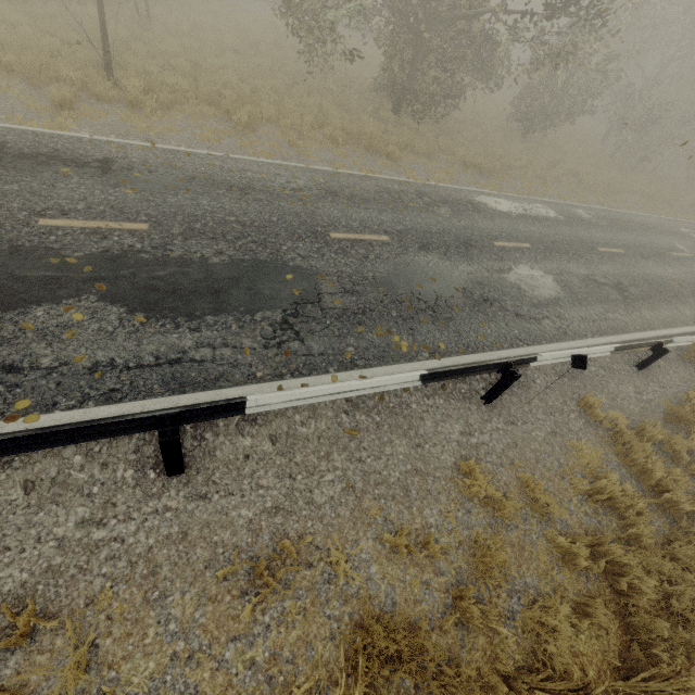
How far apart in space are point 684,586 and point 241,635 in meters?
6.00

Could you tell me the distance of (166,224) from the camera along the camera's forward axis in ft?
21.1

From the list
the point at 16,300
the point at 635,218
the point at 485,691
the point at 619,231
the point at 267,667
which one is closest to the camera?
the point at 267,667

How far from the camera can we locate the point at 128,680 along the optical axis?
9.63 feet

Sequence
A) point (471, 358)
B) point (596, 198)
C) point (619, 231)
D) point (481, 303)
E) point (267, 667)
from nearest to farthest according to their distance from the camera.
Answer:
point (267, 667) → point (471, 358) → point (481, 303) → point (619, 231) → point (596, 198)

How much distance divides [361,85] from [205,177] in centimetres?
1356

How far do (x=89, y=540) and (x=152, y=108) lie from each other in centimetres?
1098

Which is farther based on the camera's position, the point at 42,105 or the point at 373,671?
the point at 42,105

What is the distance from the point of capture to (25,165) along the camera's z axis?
642 centimetres

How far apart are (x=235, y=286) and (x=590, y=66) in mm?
23571

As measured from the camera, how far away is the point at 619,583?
183 inches

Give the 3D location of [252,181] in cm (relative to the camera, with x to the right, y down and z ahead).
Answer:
(-230, -401, 841)

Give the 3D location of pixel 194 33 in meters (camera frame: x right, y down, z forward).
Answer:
(-6.31, -13.01, 14.38)

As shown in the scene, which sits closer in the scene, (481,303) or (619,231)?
(481,303)

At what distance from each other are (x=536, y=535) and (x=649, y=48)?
1319 inches

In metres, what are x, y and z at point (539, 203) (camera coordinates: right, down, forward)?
(7.60, -5.71, 13.78)

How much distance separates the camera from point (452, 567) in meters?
4.25

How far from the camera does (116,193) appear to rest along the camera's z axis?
660 cm

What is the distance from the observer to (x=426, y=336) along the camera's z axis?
260 inches

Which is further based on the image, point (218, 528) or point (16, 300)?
point (16, 300)

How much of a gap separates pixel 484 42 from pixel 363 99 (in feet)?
18.1

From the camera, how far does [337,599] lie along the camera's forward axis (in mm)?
3709

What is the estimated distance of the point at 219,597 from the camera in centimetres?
345
